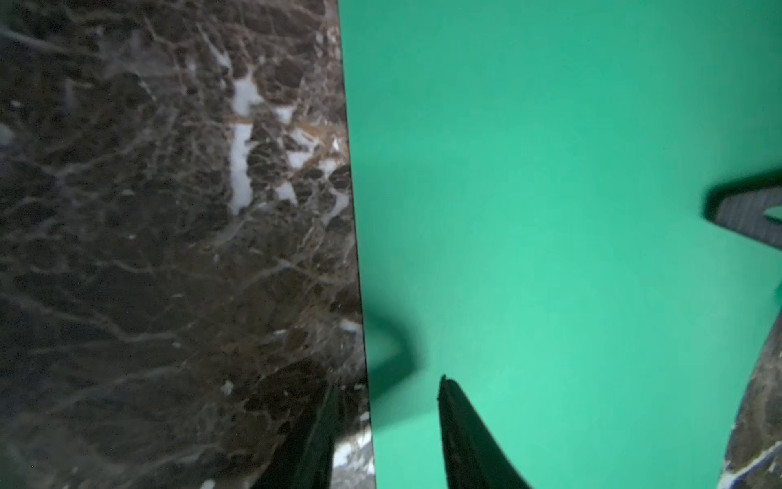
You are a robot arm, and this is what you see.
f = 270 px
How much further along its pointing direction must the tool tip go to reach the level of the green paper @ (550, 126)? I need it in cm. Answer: ~5.9 cm
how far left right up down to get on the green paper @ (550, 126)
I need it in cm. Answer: right by 6.9 cm, then up by 7.5 cm
